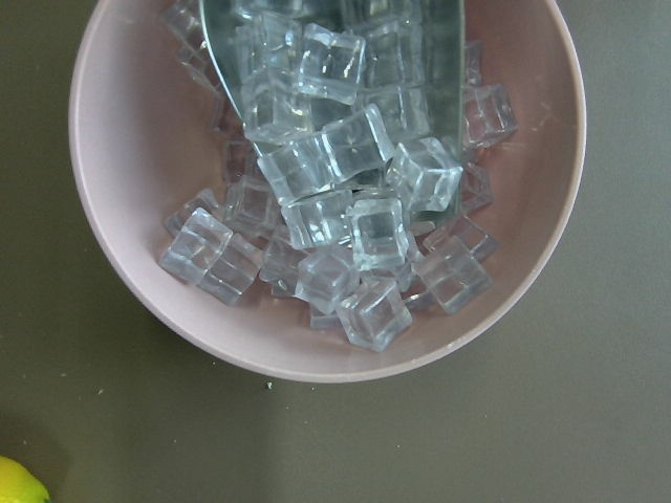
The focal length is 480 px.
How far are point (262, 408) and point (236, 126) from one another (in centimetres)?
16.3

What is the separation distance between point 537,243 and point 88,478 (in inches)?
11.11

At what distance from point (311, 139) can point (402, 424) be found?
18.4cm

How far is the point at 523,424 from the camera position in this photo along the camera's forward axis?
292mm

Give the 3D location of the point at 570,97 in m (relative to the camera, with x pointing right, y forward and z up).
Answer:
(0.094, 0.195, 0.061)

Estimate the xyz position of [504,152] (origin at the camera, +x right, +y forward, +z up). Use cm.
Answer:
(8.3, 24.0, 4.8)

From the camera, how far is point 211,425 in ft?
0.95

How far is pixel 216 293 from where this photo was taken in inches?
8.92

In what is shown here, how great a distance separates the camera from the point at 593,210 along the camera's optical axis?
0.29 meters

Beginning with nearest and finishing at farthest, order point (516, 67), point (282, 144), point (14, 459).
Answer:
point (282, 144), point (516, 67), point (14, 459)

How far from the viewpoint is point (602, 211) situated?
0.29 metres

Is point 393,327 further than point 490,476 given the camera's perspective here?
No

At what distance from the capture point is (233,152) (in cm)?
25.8

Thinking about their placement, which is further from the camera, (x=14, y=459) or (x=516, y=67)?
(x=14, y=459)

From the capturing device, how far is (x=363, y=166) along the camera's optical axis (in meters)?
0.19

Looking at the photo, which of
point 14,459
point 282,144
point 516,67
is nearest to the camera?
point 282,144

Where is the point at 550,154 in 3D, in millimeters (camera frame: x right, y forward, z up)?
(93, 210, 41)

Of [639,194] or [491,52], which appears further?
[639,194]

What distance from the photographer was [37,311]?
28.5 centimetres

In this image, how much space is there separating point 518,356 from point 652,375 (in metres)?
0.08

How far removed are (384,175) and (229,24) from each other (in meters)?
0.09

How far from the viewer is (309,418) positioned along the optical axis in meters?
0.29

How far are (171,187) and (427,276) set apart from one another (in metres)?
0.13
